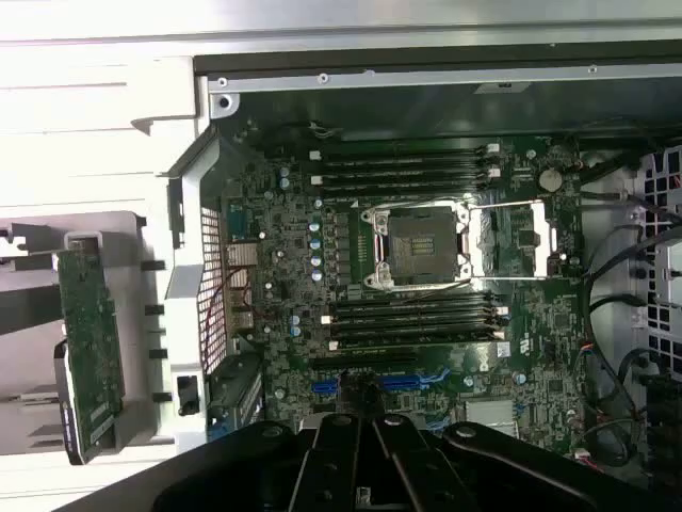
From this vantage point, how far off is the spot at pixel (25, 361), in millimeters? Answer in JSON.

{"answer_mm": 368}

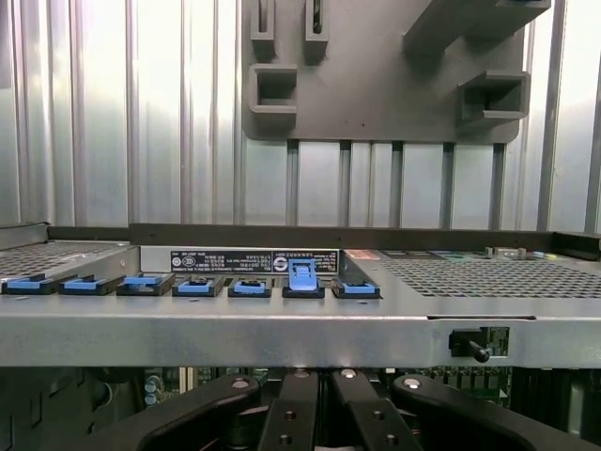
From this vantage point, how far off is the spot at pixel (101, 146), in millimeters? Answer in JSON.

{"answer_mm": 274}

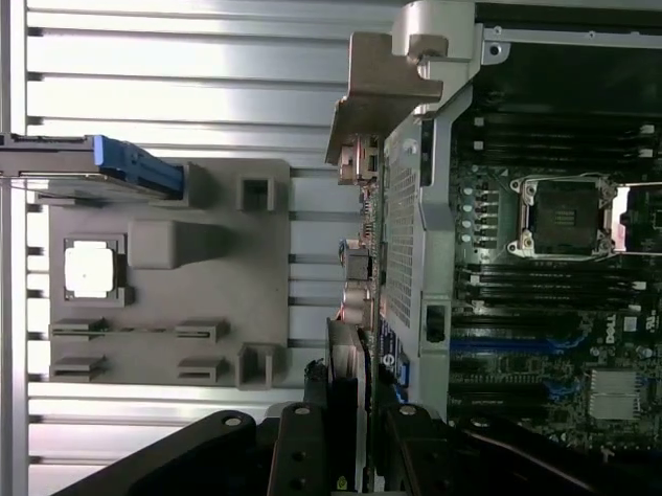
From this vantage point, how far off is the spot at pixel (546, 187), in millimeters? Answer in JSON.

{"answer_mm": 367}

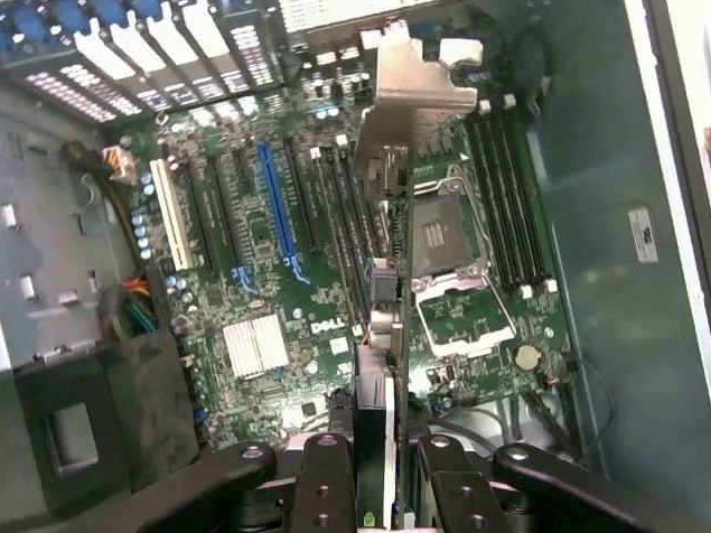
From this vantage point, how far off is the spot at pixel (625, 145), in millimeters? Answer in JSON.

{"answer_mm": 241}

